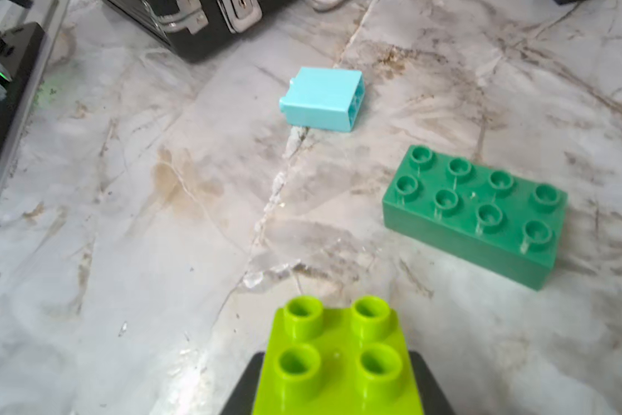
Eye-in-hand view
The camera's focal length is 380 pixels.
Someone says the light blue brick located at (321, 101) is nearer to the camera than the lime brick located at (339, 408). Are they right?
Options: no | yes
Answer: no
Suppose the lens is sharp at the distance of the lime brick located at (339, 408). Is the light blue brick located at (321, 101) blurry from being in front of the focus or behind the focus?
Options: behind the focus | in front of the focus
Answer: behind the focus
